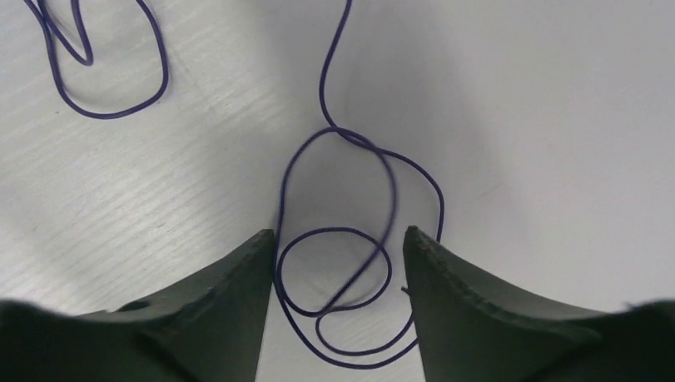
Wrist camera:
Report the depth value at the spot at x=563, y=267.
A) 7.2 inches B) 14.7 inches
A)
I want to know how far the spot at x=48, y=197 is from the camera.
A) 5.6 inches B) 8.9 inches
A)
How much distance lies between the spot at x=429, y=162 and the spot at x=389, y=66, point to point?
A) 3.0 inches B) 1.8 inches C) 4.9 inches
B)
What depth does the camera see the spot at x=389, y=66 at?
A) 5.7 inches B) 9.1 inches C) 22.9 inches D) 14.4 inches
A)
